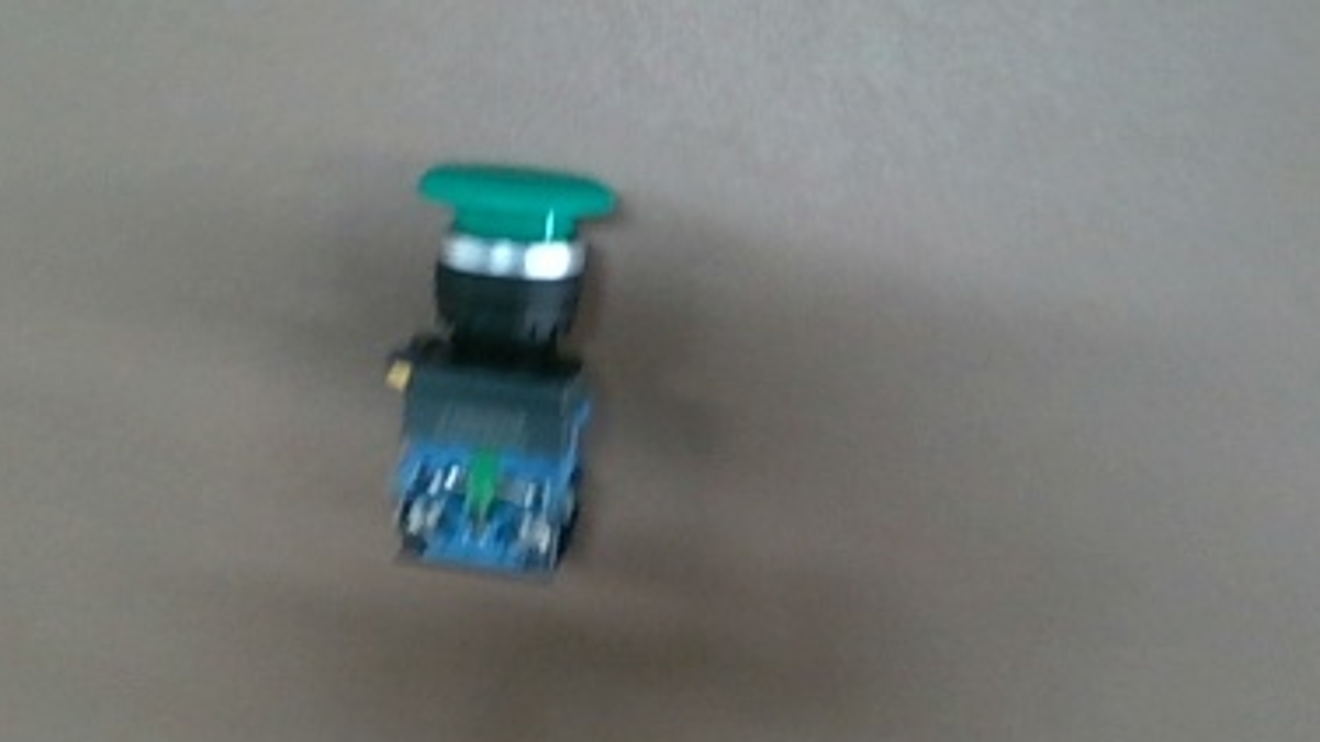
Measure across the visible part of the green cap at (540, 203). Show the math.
True size ≈ 3.7 cm
Edge pixels: (435, 203), (614, 203)
Apparent size = 614 − 435 = 179 px
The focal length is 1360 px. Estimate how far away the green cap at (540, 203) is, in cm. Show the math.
Depth = focal length × true size ÷ apparent size = 1360 × 3.7 ÷ 179 = 28.1 cm
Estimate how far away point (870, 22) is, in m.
0.273
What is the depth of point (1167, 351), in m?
0.277
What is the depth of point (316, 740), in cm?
30.1
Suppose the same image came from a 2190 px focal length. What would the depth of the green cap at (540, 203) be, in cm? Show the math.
Depth = focal length × true size ÷ apparent size = 2190 × 3.7 ÷ 179 = 45.3 cm
